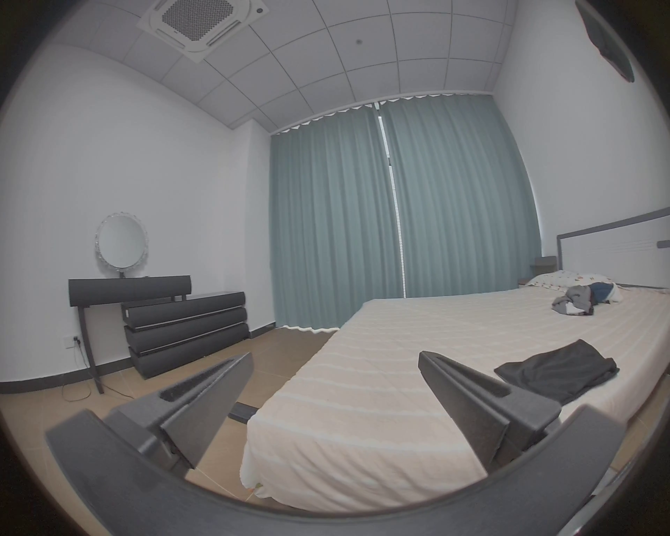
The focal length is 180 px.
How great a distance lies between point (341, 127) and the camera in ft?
6.617

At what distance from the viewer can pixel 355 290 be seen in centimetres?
195.8

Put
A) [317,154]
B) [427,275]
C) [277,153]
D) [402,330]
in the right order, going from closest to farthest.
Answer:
[402,330], [427,275], [317,154], [277,153]

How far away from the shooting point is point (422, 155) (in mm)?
1711

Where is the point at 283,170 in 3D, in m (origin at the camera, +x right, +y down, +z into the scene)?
(-0.703, -1.361, 2.285)

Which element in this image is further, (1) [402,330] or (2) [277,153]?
(2) [277,153]

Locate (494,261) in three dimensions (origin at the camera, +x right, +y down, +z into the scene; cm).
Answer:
(166.3, -7.3, 148.7)

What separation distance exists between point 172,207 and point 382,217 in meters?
2.205

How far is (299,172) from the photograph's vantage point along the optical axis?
2205mm

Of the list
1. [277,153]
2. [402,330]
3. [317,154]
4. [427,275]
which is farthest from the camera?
[277,153]

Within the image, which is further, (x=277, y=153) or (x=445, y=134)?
(x=277, y=153)

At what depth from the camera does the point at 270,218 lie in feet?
7.626

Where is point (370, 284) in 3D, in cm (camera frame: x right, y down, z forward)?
(39.1, 17.4, 190.7)

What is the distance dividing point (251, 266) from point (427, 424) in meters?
2.113

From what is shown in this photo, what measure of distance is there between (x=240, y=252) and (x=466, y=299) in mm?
2234

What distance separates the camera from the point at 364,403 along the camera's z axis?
31.8cm

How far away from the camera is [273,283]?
2293mm

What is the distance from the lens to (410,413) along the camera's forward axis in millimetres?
267

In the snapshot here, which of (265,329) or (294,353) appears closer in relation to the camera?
(294,353)

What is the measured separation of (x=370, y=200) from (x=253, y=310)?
5.994ft

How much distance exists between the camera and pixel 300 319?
2.168m

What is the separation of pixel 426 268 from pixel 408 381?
1582mm

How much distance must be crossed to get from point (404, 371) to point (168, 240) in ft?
6.880
